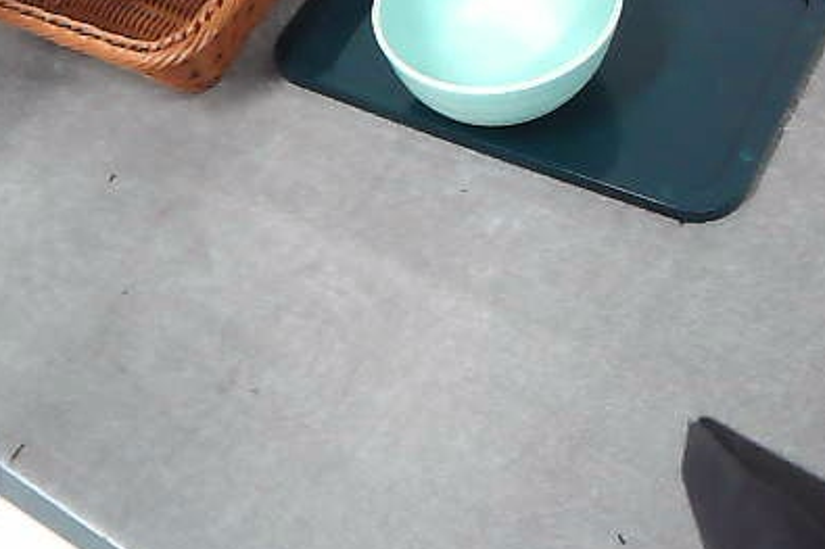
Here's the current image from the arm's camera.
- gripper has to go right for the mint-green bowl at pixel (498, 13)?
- yes
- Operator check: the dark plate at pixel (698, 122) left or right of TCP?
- right
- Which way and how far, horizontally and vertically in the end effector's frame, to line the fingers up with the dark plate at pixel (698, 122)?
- right by 17.5 cm / down by 4.7 cm
